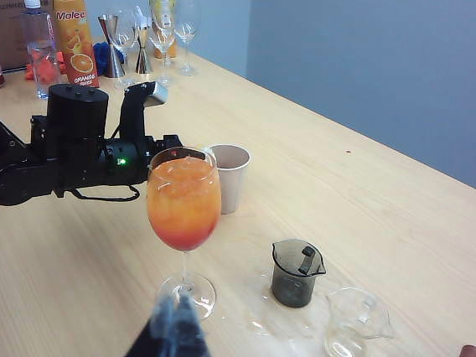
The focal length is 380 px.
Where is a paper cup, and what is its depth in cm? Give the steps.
Pixel: (233, 157)
Endpoints: (228, 144), (238, 200)
Size in pixels = sqrt((238 - 228)^2 + (200 - 144)^2) = 57 px
Real size: about 9.1 cm
Depth = focal length * real size / size in pixels = 380 * 9.1 / 57 = 60.7 cm
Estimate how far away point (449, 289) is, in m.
0.492
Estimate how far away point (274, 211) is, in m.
0.616
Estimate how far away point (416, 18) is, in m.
1.518
